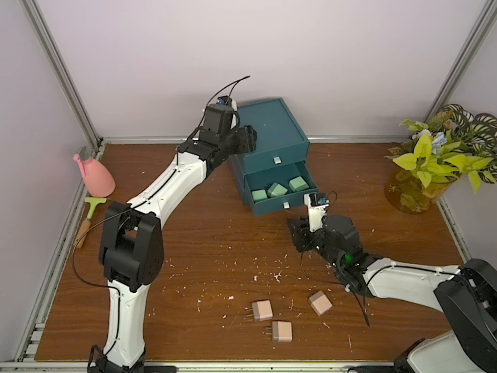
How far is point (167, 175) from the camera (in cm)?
62.5
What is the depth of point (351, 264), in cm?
71.2
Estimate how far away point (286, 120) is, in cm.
98.6
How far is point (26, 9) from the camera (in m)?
0.875
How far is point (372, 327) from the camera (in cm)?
83.0
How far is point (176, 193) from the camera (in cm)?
60.9
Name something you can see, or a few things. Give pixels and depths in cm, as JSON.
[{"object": "green artificial plant", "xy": [455, 141], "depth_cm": 87.1}, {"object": "amber glass vase", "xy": [421, 181], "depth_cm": 80.2}]
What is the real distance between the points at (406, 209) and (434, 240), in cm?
11.6
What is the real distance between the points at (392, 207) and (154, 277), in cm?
78.3
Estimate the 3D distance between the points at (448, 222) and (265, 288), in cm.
63.3
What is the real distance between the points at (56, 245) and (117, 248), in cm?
59.9
